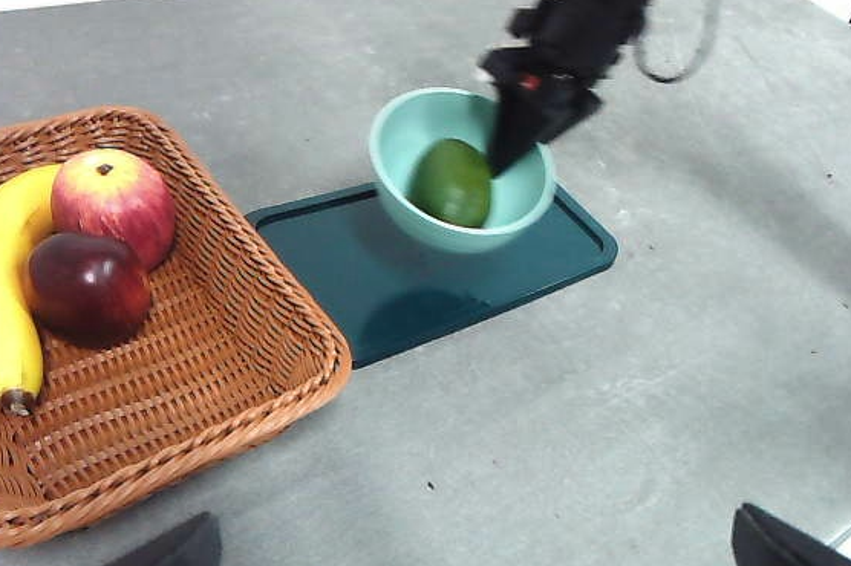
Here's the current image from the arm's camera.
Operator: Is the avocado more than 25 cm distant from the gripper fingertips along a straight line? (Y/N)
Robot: Y.
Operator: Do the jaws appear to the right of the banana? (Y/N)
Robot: Y.
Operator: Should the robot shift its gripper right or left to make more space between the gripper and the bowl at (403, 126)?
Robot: Right.
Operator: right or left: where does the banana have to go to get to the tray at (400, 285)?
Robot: Right.
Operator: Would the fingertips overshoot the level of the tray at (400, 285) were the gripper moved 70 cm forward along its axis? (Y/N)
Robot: Y.
